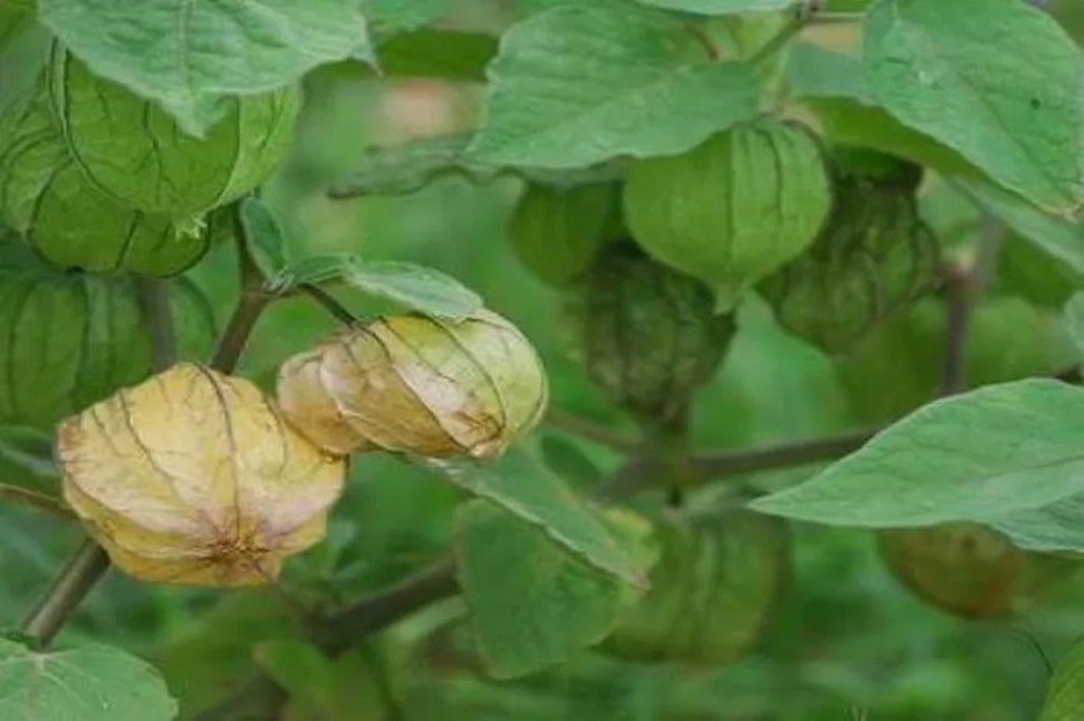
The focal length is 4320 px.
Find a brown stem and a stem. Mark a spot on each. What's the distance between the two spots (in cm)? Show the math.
Brown stem: pixel (67, 591), depth ≈ 63.0 cm
Stem: pixel (778, 455), depth ≈ 75.5 cm
Offset across the image ≈ 11.2 cm
Depth offset = 75.5 − 63.0 = 12.5 cm
Straight-line distance = √(offset across the image² + depth offset²) = √(11.2² + 12.5²) = 16.8 cm
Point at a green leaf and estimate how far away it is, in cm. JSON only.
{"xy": [449, 161], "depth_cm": 68.5}
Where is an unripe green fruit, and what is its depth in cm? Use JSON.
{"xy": [164, 147], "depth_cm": 57.9}
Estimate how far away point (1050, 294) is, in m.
0.775
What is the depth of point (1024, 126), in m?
0.615
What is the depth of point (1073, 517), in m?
0.614
